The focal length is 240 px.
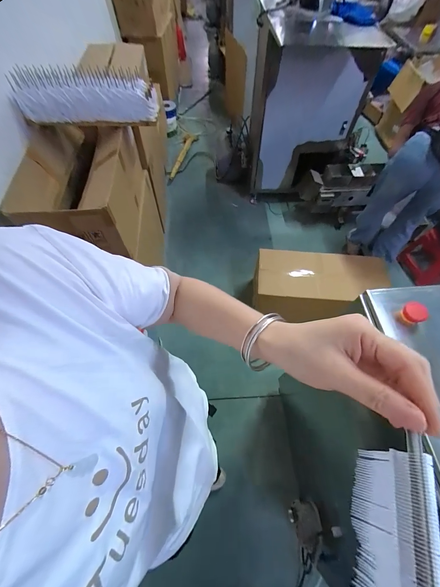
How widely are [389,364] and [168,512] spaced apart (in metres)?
0.32

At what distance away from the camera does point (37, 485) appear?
16.1 centimetres

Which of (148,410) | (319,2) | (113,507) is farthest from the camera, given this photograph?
(319,2)

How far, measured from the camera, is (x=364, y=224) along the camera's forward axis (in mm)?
1534

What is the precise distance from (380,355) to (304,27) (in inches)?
64.60

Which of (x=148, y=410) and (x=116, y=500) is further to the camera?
(x=148, y=410)

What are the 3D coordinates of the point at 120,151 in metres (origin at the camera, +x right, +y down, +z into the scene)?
(-0.382, -0.551, 0.971)

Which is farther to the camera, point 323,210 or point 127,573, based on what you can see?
point 323,210

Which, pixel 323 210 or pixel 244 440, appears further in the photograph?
pixel 323 210

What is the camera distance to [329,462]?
114.3 centimetres

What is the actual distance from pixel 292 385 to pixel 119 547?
122.1 cm

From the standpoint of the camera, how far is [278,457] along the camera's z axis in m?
1.24

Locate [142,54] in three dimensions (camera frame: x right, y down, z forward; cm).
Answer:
(-43.1, -133.3, 140.7)

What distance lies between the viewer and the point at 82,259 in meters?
0.24

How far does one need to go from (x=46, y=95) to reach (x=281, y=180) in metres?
1.40

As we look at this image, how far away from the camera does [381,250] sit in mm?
1536

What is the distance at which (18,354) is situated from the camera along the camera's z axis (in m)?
0.17

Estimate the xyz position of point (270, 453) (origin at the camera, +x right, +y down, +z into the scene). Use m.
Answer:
(0.270, 0.851, 1.264)

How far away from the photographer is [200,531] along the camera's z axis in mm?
1137

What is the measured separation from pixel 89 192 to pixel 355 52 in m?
1.34

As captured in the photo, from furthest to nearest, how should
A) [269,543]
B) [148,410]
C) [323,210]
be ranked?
1. [323,210]
2. [269,543]
3. [148,410]

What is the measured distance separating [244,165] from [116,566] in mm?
2023

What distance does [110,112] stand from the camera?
0.93m
